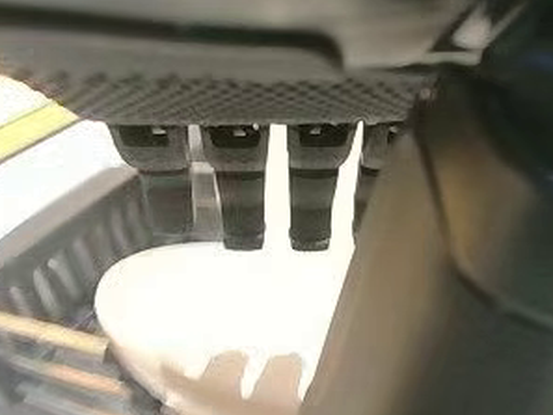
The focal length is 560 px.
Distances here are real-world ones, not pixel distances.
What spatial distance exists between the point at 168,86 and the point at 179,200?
0.230 feet

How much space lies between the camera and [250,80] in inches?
2.78

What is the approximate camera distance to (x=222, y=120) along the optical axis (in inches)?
3.43

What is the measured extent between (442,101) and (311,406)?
0.05 meters

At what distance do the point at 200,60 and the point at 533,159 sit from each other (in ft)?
0.12

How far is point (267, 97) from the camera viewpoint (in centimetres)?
7.6

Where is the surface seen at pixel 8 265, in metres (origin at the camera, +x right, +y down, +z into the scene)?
(-0.182, 0.041, 0.391)

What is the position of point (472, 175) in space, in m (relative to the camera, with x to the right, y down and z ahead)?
(0.019, -0.003, 0.056)

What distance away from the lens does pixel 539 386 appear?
57mm

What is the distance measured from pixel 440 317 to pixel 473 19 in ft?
0.10

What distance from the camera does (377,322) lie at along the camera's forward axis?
0.216 ft

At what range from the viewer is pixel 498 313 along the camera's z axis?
5.6 cm

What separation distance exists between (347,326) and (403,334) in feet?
0.04

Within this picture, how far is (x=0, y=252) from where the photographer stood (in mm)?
407

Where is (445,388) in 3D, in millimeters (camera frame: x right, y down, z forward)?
(19, 20, 60)

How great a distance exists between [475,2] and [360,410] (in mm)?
46

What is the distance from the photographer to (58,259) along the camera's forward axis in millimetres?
415

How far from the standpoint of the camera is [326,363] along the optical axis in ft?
0.25
